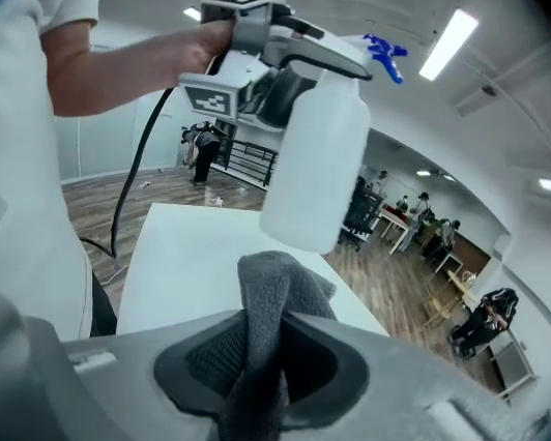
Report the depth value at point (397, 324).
The depth is 1314 millimetres.
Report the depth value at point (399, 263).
The depth is 2805 millimetres.
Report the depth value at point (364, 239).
The depth is 3122 millimetres.
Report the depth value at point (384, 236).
The depth is 3974 millimetres.
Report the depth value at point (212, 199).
The depth is 2434 millimetres.
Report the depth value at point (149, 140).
The depth is 2596 millimetres.
